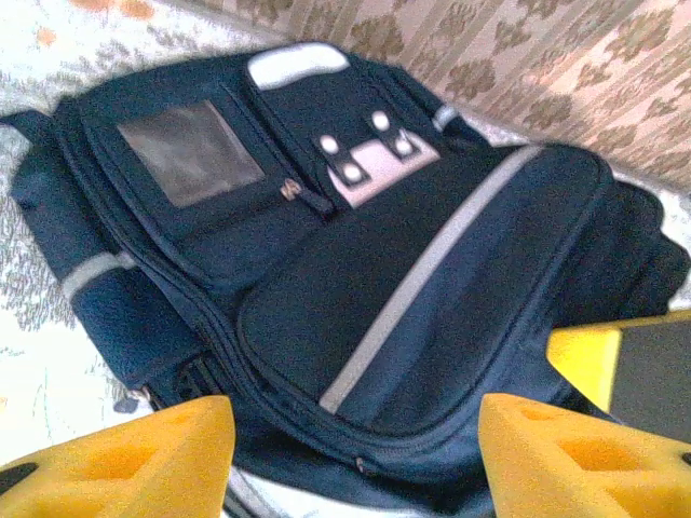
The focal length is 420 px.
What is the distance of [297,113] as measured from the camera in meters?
0.364

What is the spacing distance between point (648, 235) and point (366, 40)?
402mm

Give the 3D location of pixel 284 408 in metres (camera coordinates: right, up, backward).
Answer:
(-0.035, -0.080, -0.226)

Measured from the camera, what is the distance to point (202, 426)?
77 mm

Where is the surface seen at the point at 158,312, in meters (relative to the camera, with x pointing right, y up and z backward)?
(-0.118, -0.033, -0.259)

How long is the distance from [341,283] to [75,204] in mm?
180

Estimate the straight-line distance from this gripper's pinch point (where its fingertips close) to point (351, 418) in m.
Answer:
0.116

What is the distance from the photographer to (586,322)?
21.1 cm

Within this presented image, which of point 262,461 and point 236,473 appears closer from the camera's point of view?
point 262,461

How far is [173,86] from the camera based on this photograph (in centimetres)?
33.5

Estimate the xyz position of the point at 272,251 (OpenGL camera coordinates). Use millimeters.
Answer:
(-53, 5, -293)

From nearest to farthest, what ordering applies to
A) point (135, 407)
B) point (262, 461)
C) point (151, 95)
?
point (262, 461) < point (135, 407) < point (151, 95)

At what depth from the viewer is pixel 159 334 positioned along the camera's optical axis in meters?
0.253

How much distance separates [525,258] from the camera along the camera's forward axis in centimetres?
22.1

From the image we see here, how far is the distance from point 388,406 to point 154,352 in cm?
14.2

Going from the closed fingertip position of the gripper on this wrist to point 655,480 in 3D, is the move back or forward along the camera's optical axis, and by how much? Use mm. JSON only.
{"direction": "back", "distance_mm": 35}

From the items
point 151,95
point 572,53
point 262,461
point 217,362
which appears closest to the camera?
point 262,461

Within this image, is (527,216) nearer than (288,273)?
Yes

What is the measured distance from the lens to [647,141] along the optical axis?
66.8 centimetres

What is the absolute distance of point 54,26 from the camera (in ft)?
1.189

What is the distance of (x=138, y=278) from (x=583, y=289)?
0.846ft

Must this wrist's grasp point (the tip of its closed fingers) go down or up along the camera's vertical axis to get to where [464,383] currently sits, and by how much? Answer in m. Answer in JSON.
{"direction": "down", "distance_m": 0.023}

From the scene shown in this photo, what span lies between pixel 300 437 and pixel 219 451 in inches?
5.77

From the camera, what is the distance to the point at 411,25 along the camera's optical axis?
19.20 inches

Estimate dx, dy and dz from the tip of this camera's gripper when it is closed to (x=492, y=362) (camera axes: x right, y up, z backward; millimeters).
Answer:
(65, -13, -102)

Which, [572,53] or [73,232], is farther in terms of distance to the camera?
[572,53]

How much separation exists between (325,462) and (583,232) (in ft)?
0.608
